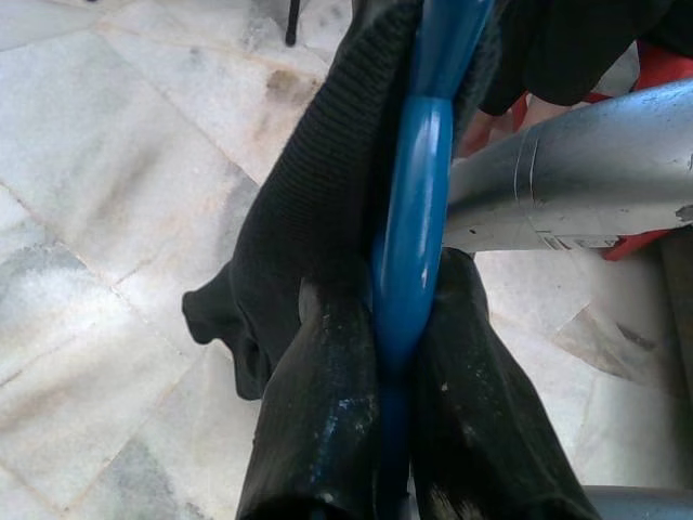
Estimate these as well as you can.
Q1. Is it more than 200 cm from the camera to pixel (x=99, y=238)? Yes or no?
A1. No

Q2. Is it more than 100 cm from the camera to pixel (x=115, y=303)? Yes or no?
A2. No

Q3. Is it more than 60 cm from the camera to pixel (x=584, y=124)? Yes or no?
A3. No

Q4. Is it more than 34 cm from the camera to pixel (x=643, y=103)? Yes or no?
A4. No

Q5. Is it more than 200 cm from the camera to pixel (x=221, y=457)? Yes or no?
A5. No

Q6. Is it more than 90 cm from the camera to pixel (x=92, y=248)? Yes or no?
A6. No

